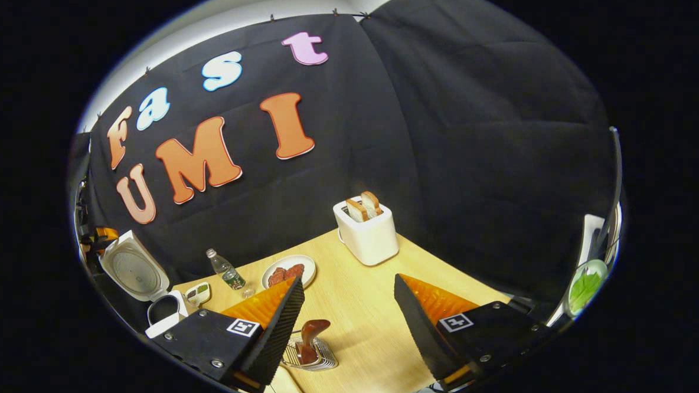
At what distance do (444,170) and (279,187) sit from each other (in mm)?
710

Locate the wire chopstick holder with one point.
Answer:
(313, 356)

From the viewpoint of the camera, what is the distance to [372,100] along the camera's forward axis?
754mm

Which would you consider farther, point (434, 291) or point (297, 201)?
point (297, 201)

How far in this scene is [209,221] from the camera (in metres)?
0.635

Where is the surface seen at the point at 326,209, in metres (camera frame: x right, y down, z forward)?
(-0.103, 0.067, 0.828)

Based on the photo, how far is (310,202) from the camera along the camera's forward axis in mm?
792

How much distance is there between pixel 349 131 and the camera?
0.778 meters

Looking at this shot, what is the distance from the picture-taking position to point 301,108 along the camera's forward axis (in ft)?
2.222

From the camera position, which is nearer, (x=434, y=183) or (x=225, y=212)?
(x=225, y=212)

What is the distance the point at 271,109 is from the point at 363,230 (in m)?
0.623

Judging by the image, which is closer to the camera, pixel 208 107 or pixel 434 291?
pixel 434 291

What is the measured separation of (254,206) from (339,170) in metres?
0.402

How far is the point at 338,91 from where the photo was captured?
0.710 meters

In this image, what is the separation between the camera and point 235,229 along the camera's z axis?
691mm

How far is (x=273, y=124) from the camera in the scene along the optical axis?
0.653 meters

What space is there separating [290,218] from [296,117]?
0.481m

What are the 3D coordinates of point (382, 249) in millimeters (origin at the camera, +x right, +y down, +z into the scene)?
(90, 165, 490)
